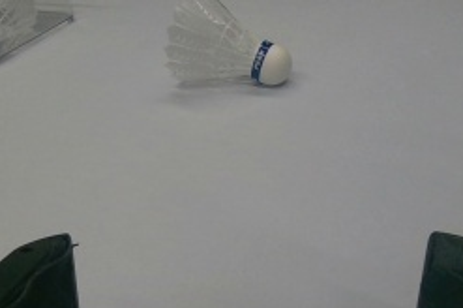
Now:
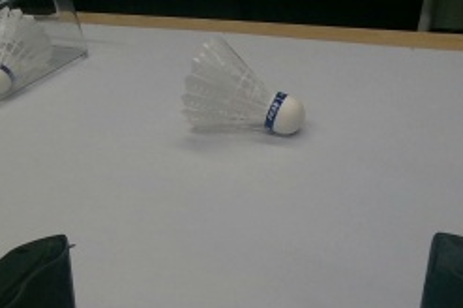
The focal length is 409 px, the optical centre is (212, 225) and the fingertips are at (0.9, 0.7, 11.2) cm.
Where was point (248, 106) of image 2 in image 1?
[233, 56]
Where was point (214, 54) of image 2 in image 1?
[196, 2]
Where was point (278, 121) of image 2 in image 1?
[264, 71]
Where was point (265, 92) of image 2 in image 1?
[250, 41]
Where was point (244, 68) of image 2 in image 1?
[228, 16]
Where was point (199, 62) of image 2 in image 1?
[182, 11]
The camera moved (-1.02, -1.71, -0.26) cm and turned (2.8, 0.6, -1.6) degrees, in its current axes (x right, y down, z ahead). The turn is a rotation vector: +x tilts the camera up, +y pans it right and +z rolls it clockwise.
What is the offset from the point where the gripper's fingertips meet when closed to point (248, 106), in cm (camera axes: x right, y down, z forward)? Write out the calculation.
Same point in image 1: (233, 56)
Lens distortion: small
Without the rotation = (233, 56) rotated by (-2.8, -0.6, 1.6) degrees = (233, 80)
Disparity in y = 80 - 106 = -26 px
Pixels from centre = 80 - 225 = -145 px
Depth = (focal length × move down - pixels from centre × move ahead) / disparity = (409 × (-1.71) - (-145) × (-0.26)) / (-26) = (-699.39 - 37.7) / (-26) = -737.09 / (-26) = 28.3 cm
Right of the camera = (x - centre x) × depth / focal length = (248 - 212) × 28.3 / 409 = 2.5 cm
Down from the camera = (y - centre y) × depth / focal length = (106 - 225) × 28.3 / 409 = -8.2 cm
Offset = (right, down, depth) - fingertips = (2.5, -8.2, 28.3) - (0.9, 0.7, 11.2) = (1.6, -8.9, 17.1) cm
Between the fingers? no
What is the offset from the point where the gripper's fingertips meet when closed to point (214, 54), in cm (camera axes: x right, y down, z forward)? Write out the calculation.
Same point in image 1: (196, 2)
Lens distortion: small
Without the rotation = (196, 2) rotated by (-2.8, -0.6, 1.6) degrees = (198, 27)
Disparity in y = 27 - 54 = -27 px
Pixels from centre = 27 - 225 = -198 px
Depth = (focal length × move down - pixels from centre × move ahead) / disparity = (409 × (-1.71) - (-198) × (-0.26)) / (-27) = (-699.39 - 51.48) / (-27) = -750.87 / (-27) = 27.8 cm
Right of the camera = (x - centre x) × depth / focal length = (214 - 212) × 27.8 / 409 = 0.1 cm
Down from the camera = (y - centre y) × depth / focal length = (54 - 225) × 27.8 / 409 = -11.6 cm
Offset = (right, down, depth) - fingertips = (0.1, -11.6, 27.8) - (0.9, 0.7, 11.2) = (-0.8, -12.3, 16.6) cm
Between the fingers? no
